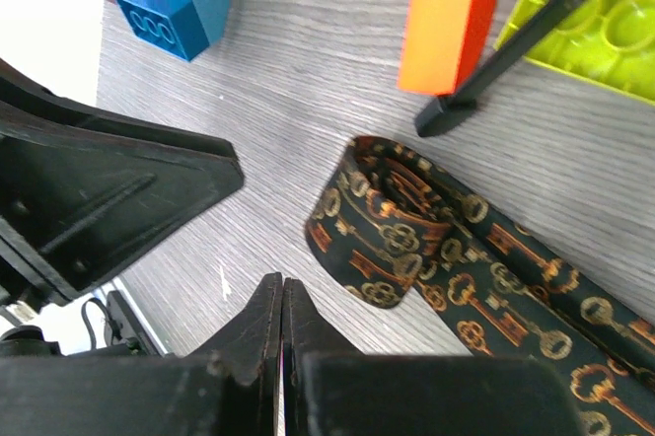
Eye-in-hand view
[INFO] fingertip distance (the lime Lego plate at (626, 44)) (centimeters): 12
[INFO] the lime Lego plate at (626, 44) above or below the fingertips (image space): above
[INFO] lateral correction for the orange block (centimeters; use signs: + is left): -6
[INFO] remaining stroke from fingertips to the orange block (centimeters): 7
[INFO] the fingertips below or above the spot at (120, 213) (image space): below
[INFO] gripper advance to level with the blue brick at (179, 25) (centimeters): 18
